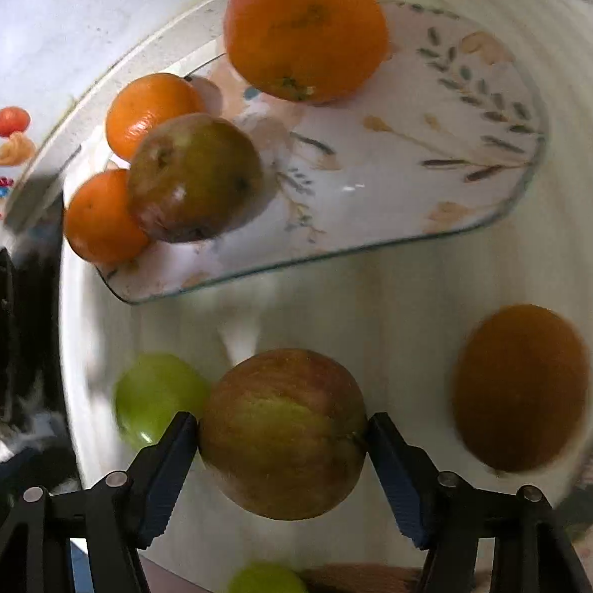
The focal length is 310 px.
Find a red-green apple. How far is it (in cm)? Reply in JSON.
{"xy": [283, 433], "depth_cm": 8.5}
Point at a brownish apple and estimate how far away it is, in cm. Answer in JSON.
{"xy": [193, 177], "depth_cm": 10.1}
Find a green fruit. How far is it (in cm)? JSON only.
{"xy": [156, 393], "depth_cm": 13.6}
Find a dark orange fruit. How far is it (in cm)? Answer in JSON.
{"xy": [522, 388], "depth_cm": 6.5}
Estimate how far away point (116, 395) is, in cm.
14.7
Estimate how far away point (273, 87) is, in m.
0.102
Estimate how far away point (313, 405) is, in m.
0.089
